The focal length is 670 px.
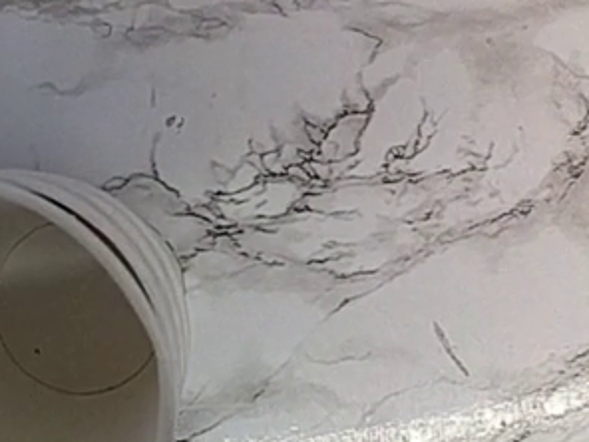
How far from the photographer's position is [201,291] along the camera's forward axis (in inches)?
10.90

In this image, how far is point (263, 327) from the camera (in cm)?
27.9

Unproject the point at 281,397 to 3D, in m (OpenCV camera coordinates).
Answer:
(-0.005, 0.075, 0.280)

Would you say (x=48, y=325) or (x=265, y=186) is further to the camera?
(x=265, y=186)

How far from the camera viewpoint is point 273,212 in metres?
0.278

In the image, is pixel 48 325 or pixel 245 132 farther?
pixel 245 132

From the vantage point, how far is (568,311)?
0.939ft

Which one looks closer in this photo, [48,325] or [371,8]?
[48,325]

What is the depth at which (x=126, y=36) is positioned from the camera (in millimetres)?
272

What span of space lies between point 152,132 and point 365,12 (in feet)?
0.341

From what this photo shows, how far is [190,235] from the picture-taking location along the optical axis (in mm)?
276

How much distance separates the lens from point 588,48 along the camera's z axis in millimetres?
284

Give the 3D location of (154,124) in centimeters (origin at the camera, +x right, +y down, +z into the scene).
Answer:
(-5.8, -4.1, 27.4)

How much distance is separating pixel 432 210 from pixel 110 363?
0.147 m

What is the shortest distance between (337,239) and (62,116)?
5.01 inches

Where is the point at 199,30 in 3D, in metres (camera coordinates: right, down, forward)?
(-0.038, -0.080, 0.274)

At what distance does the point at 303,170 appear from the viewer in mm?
278

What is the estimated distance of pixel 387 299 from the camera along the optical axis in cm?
28.1

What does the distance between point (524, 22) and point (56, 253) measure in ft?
0.738

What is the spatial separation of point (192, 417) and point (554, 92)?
0.213 meters

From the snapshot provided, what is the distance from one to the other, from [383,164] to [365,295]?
0.180 feet
